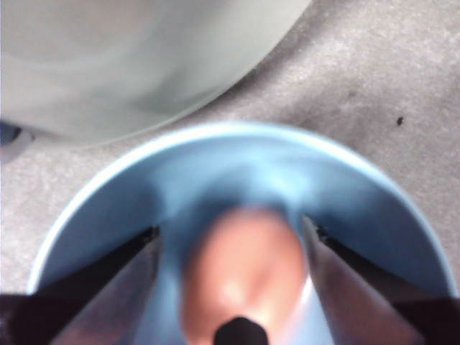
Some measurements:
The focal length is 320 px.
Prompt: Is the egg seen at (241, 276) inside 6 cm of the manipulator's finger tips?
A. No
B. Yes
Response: B.

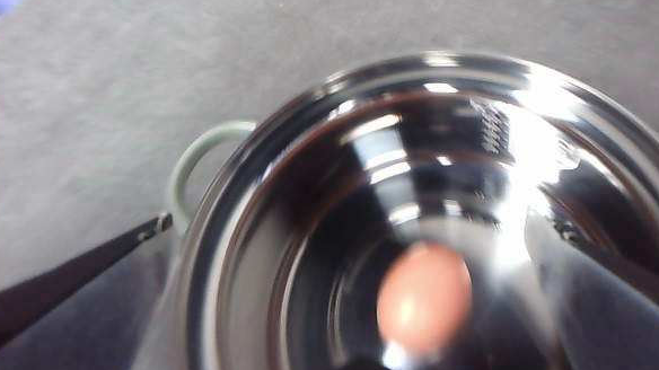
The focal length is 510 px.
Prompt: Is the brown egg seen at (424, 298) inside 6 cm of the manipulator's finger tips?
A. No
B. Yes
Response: A.

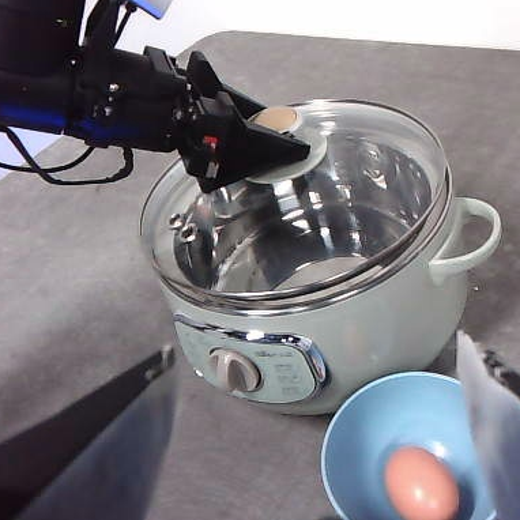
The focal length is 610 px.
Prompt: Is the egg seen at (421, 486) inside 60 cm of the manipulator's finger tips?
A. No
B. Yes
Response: B.

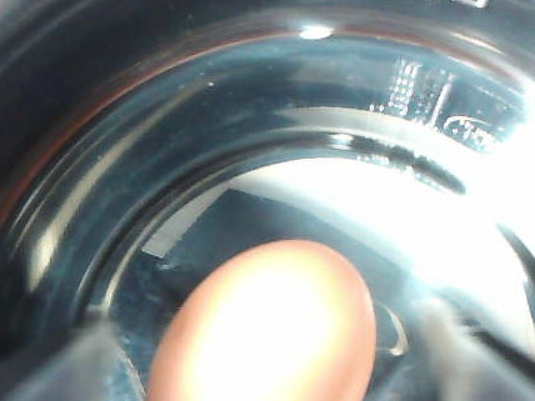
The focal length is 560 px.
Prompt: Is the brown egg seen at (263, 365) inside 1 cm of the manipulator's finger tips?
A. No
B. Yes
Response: A.

